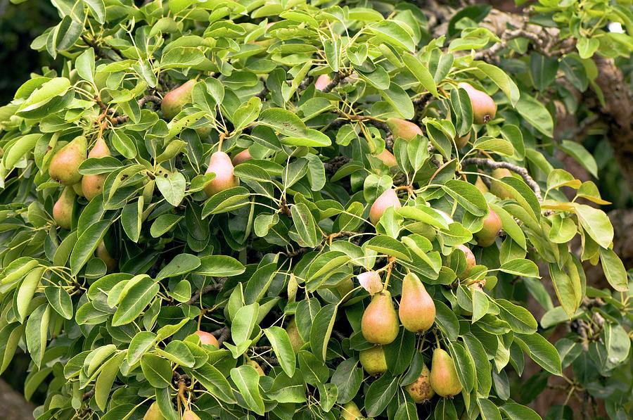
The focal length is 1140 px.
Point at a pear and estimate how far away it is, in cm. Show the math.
Location: (95, 180)
Edges: (89, 199), (102, 137)
Size in pixels = sqrt((102 - 89)^2 + (199 - 137)^2) = 63 px
True size ≈ 9.0 cm
Depth = focal length * true size / size in pixels = 1140 * 9.0 / 63 = 162.9 cm
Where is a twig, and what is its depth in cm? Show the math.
Location: (509, 167)
Edges: (464, 159), (540, 187)
Size in pixels = sqrt((540 - 464)^2 + (187 - 159)^2) = 81 px
True size ≈ 12.4 cm
Depth = focal length * true size / size in pixels = 1140 * 12.4 / 81 = 174.5 cm
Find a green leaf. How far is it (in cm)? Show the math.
Location: (248, 387)
Edges: (240, 366), (261, 415)
Size in pixels = sqrt((261 - 240)^2 + (415 - 366)^2) = 53 px
True size ≈ 6.7 cm
Depth = focal length * true size / size in pixels = 1140 * 6.7 / 53 = 144.1 cm
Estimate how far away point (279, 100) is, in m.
1.724
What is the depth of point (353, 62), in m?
1.647
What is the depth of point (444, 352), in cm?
152.2
